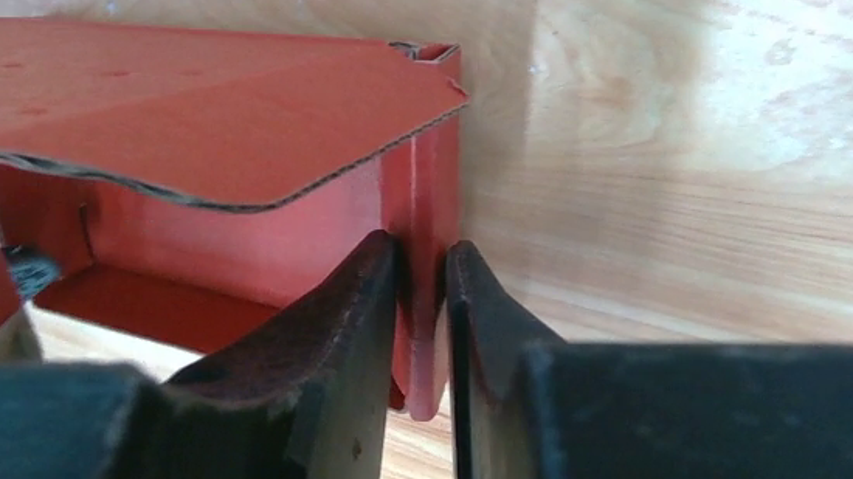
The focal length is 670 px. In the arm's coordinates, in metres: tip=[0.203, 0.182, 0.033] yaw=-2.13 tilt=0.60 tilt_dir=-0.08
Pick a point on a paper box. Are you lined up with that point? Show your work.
Paper box: at (208, 236)
Spot straight below the gripper: (448, 210)
Gap right in the image ≈ -0.069 m
Gap up in the image ≈ -0.014 m
Image right, in the arm's axes = (cos(yaw), sin(yaw)) = (cos(-2.13), sin(-2.13)) = (-0.531, -0.848)
Image up, in the arm's axes = (-sin(yaw), cos(yaw)) = (0.848, -0.531)
Move = gap right * image right + gap up * image up = -0.069 * (-0.531, -0.848) + (-0.014) * (0.848, -0.531) = (0.025, 0.066) m
Goal = tip + move = (0.203, 0.182) + (0.025, 0.066) = (0.228, 0.248) m
Distance to move = sqrt(0.025^2 + 0.066^2) = 0.071 m
Lined up (within 0.02 m)? 0.071 >= 0.02, so no
